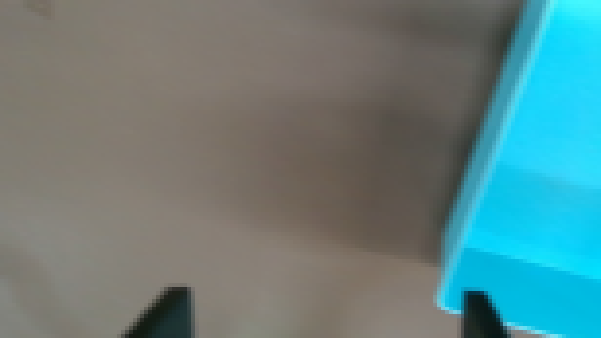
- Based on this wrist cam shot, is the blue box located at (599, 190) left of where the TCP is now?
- no
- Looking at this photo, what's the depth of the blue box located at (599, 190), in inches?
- around 19.1 inches
